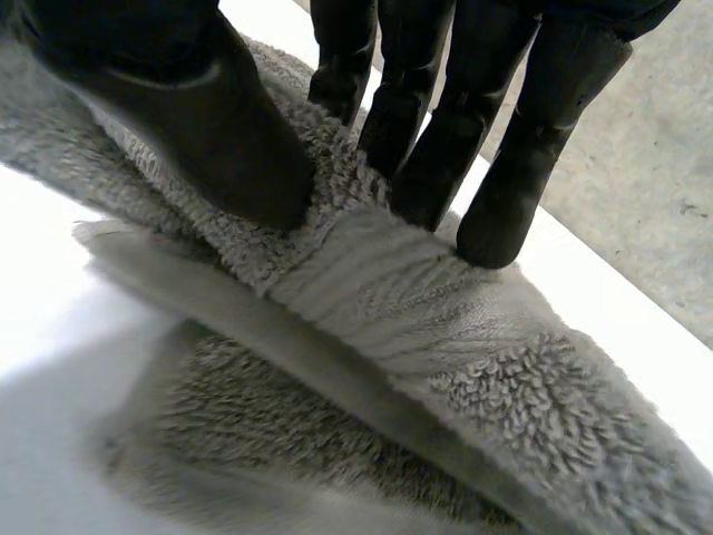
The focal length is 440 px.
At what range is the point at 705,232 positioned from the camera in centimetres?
51.1

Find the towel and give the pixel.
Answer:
[368, 302]

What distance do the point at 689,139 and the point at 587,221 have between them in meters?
0.14

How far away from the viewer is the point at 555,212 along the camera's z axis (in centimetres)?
58.4

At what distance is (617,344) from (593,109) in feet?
0.94

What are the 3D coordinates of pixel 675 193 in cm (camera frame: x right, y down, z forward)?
(38.3, -8.4, 51.5)

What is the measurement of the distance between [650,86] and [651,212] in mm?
147

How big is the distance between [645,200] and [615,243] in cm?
6.2

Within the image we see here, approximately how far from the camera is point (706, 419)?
1.411ft

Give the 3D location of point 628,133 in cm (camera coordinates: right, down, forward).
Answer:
(33.2, -15.7, 52.3)

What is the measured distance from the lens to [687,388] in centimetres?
45.4

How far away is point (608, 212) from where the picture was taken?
555 millimetres

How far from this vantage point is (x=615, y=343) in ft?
1.48

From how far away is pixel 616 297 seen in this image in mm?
518

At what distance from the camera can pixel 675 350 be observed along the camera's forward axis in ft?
1.63
